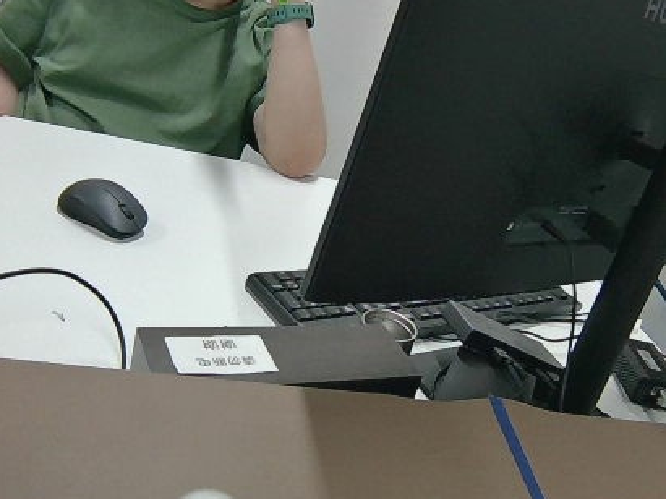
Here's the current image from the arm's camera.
Checking: how far is pixel (x=64, y=8) from my camera right now? (in cm)

121.3 centimeters

I'd like to know the distance between pixel (x=292, y=190) and pixel (x=119, y=431). (in cm)

70.5 centimeters

Estimate the camera's range to pixel (x=426, y=407). (in cm)

53.5 centimeters

At what distance from the camera does pixel (x=213, y=140) appear? (in cm)

127.9 centimeters

Find the distance between pixel (x=375, y=99) and the camera. (in cm)

49.1 centimeters

Does pixel (x=119, y=431) lie farther from the camera than pixel (x=292, y=190)? Answer yes or no.

No

How far from the camera would you say pixel (x=250, y=60) is? (in cm)

127.1 centimeters

Please estimate how far pixel (x=64, y=8) lies from pixel (x=250, y=60). (in cm)

29.4 centimeters

